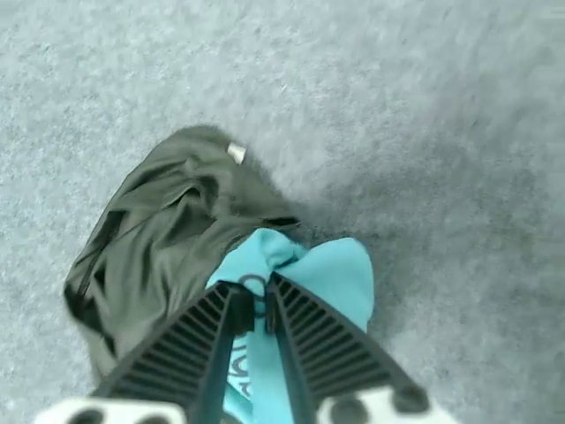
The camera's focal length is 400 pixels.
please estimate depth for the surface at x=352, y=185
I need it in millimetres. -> About 312mm.
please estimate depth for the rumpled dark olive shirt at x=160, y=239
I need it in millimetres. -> About 294mm.
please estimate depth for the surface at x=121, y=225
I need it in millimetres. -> About 319mm.
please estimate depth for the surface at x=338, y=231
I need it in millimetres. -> About 307mm.
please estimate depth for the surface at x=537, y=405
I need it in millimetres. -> About 258mm.
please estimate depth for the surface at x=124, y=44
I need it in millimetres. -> About 389mm.
